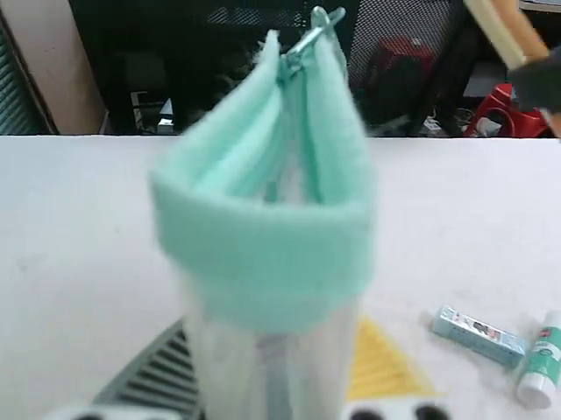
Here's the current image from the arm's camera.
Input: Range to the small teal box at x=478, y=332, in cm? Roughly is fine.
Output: 27
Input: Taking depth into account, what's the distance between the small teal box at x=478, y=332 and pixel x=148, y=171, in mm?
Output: 320
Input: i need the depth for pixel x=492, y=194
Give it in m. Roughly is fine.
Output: 0.42
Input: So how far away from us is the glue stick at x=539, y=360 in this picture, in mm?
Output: 255
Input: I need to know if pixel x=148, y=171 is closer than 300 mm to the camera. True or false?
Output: False.
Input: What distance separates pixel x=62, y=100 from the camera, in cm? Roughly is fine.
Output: 97
